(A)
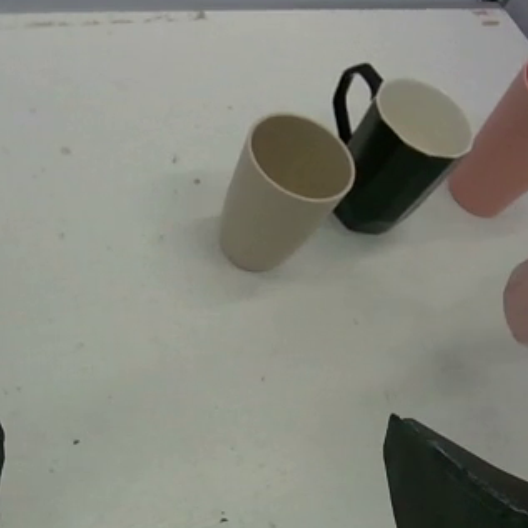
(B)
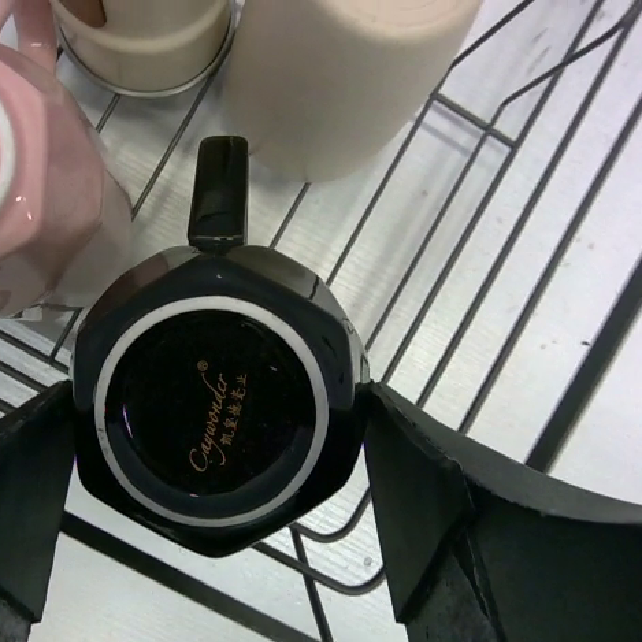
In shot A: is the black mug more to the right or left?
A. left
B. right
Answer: B
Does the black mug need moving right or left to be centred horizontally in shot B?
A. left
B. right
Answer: B
